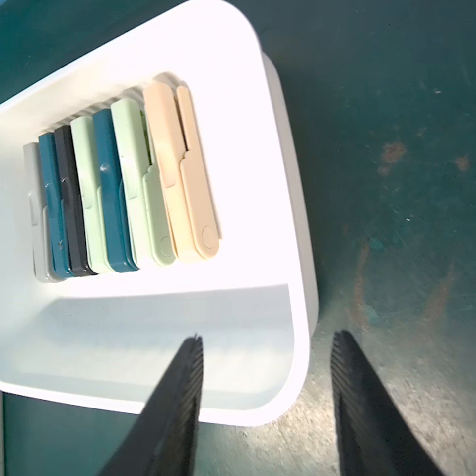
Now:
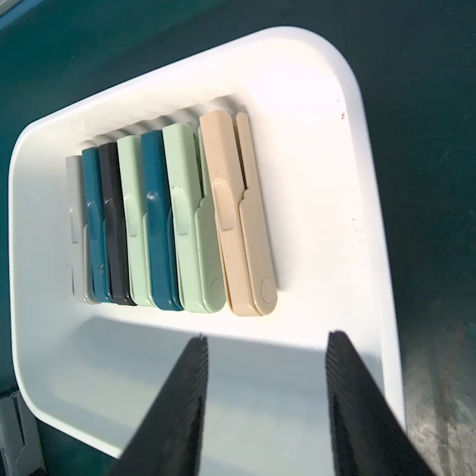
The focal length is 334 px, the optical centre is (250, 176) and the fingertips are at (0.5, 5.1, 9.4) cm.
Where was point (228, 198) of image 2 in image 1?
[170, 158]
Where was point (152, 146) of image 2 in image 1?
[102, 123]
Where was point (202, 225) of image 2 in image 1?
[150, 187]
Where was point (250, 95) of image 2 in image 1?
[184, 69]
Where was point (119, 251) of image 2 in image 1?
[76, 225]
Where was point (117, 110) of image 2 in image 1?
[69, 93]
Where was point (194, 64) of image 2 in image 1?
[131, 39]
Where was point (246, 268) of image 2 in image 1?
[188, 218]
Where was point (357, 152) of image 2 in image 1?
[273, 102]
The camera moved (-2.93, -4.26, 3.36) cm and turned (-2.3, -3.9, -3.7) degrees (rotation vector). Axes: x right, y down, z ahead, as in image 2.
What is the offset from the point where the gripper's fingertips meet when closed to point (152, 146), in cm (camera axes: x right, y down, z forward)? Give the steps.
Match in image 1: (102, 123)
Lens distortion: small
With the camera's turn undone = (102, 123) rotated by (2.3, 3.9, 3.7) degrees = (131, 102)
Disparity in y = 102 - 146 = -44 px
Pixels from centre = 102 - 176 = -74 px
Depth = (focal length × move down - pixels from centre × move ahead) / disparity = (334 × (-4.26) - (-74) × 3.36) / (-44) = (-1422.84 - (-248.64)) / (-44) = -1174.2 / (-44) = 26.7 cm
Right of the camera ≈ -7.8 cm
Down from the camera ≈ -2.2 cm
From the fingertips = (right, down, depth) - fingertips = (-7.8, -2.2, 26.7) - (0.5, 5.1, 9.4) = (-8.3, -7.3, 17.3) cm
Would closing now pinch that exact spot? no
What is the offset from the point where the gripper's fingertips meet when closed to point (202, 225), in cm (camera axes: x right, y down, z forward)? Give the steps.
Match in image 1: (150, 187)
Lens distortion: small
With the camera's turn undone = (150, 187) rotated by (2.3, 3.9, 3.7) degrees = (174, 168)
Disparity in y = 168 - 225 = -57 px
Pixels from centre = 168 - 176 = -8 px
Depth = (focal length × move down - pixels from centre × move ahead) / disparity = (334 × (-4.26) - (-8) × 3.36) / (-57) = (-1422.84 - (-26.88)) / (-57) = -1395.96 / (-57) = 24.5 cm
Right of the camera ≈ -3.5 cm
Down from the camera ≈ 3.3 cm
From the fingertips = (right, down, depth) - fingertips = (-3.5, 3.3, 24.5) - (0.5, 5.1, 9.4) = (-4.0, -1.8, 15.1) cm
Would closing now pinch that exact spot? no
